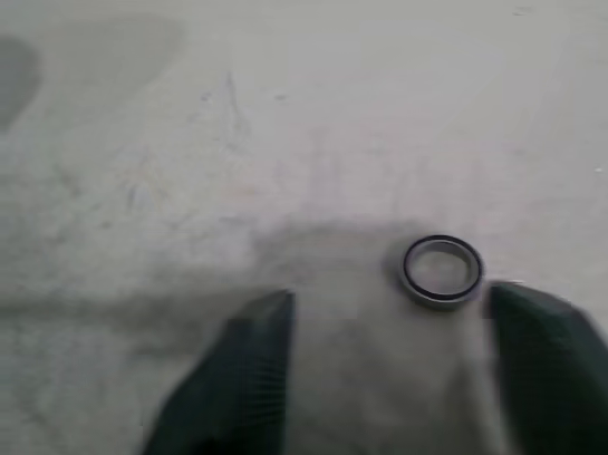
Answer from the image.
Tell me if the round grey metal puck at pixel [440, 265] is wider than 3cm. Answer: no
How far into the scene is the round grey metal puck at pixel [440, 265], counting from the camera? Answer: 11.6cm
